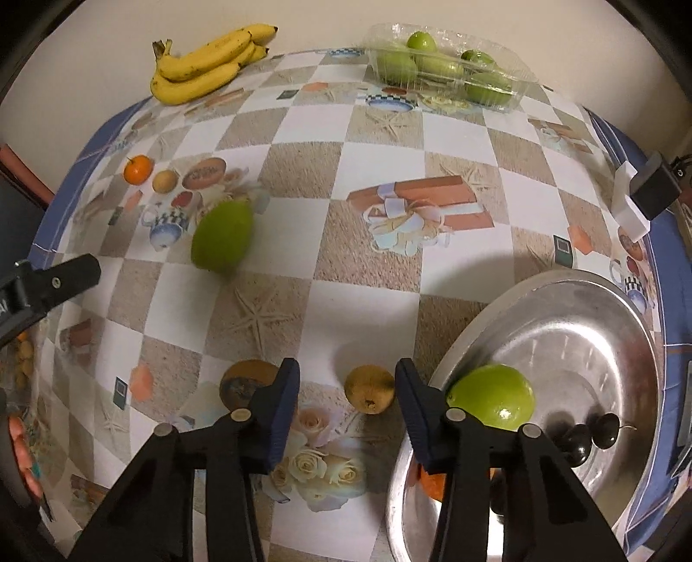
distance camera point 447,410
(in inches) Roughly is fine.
3

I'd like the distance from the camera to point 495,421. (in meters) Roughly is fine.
0.10

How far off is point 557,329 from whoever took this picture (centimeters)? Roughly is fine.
14

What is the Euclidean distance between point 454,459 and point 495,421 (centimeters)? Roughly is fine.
6

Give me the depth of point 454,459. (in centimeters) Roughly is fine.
6

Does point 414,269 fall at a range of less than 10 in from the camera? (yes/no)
yes

